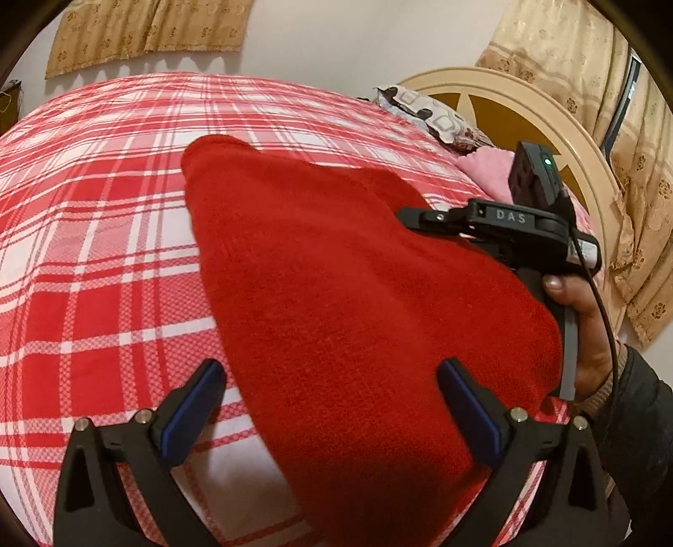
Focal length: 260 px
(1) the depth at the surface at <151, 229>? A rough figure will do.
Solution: In this image, the depth of the surface at <151, 229> is roughly 15 cm.
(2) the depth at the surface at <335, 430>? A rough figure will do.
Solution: In this image, the depth of the surface at <335, 430> is roughly 8 cm.
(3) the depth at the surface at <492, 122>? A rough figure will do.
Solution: In this image, the depth of the surface at <492, 122> is roughly 85 cm.
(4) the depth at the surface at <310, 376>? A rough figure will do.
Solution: In this image, the depth of the surface at <310, 376> is roughly 9 cm.
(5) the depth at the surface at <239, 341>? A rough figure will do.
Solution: In this image, the depth of the surface at <239, 341> is roughly 10 cm.
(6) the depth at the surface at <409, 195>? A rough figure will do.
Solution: In this image, the depth of the surface at <409, 195> is roughly 23 cm.
